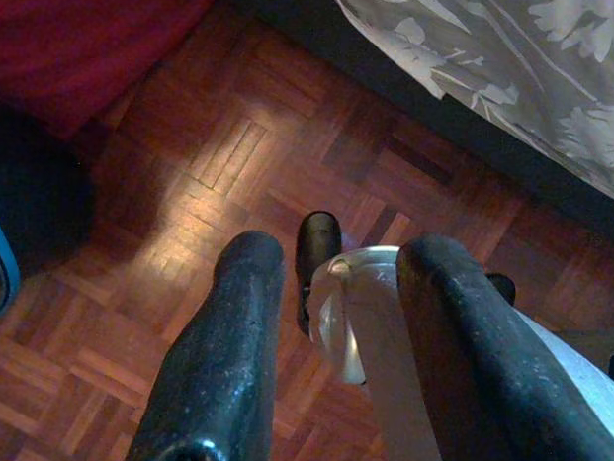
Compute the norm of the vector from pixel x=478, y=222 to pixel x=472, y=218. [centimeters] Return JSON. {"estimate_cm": 1.2}
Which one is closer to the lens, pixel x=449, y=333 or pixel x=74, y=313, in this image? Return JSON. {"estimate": "pixel x=449, y=333"}
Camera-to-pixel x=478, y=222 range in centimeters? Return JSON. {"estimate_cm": 64.9}
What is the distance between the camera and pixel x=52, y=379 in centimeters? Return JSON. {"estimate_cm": 64.8}
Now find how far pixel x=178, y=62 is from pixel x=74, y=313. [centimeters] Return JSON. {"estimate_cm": 42.0}
